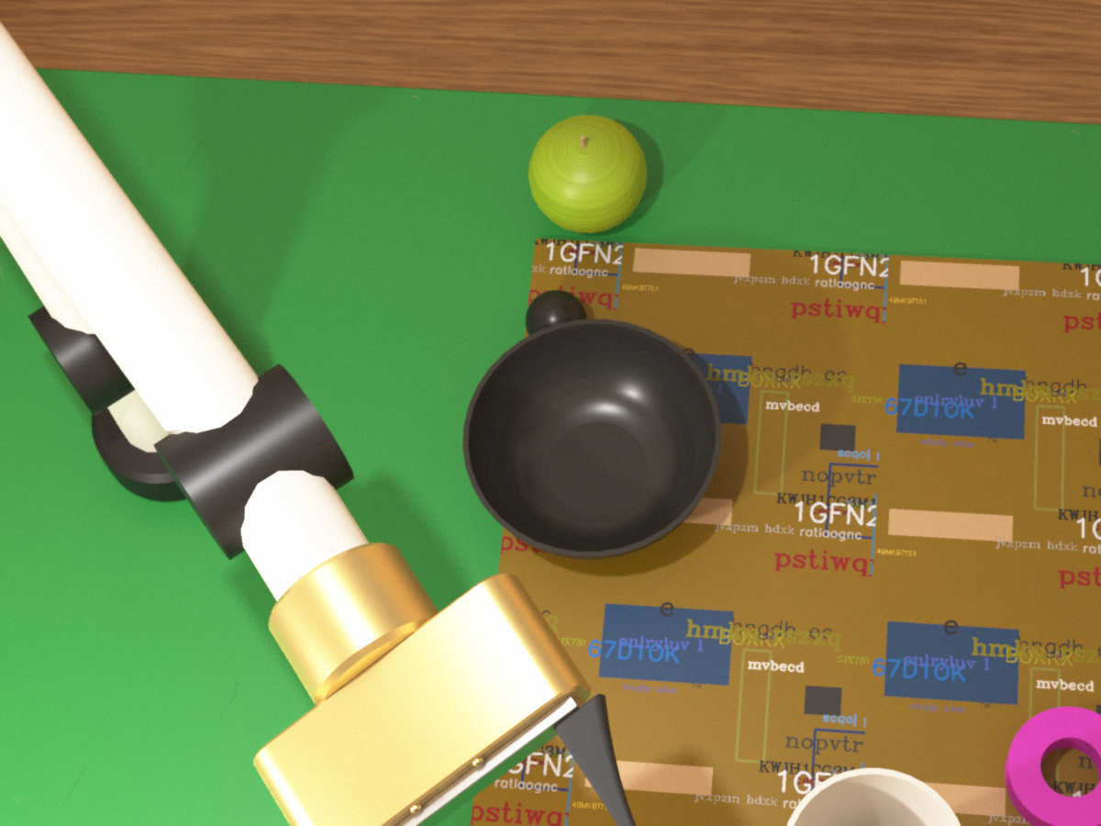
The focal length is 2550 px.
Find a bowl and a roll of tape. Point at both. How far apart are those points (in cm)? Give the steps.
Bowl: at (592, 439), depth ≈ 144.0 cm
Roll of tape: at (1029, 776), depth ≈ 132.6 cm
Difference across the image ≈ 28.5 cm
Depth difference = 144.0 - 132.6 = 11.4 cm
Total distance = √(difference across the image² + depth difference²) = √(28.5² + 11.4²) = 30.7 cm
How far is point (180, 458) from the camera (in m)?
1.13
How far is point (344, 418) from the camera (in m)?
1.47
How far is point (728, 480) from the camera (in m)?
1.43
